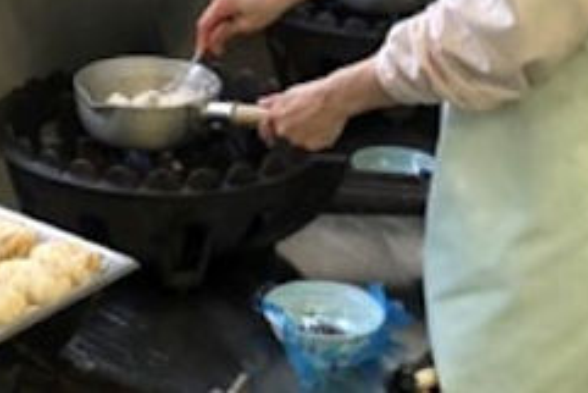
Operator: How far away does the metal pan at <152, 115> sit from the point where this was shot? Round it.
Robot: Approximately 2.5 meters.
